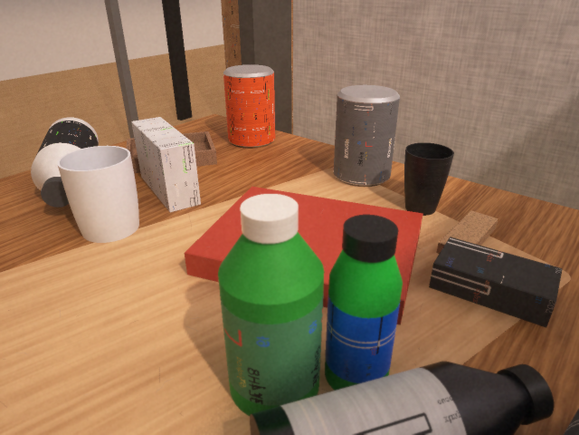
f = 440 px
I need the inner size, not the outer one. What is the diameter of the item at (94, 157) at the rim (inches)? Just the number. 2.4
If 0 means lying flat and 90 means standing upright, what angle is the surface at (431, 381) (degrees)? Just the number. 10
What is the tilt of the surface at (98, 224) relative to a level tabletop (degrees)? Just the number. 85
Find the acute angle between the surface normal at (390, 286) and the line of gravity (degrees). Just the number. 70
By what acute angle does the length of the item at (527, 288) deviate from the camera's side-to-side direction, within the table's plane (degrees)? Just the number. 33
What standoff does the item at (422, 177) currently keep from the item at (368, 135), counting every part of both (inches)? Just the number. 1.7
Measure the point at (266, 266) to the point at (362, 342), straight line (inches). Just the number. 3.1
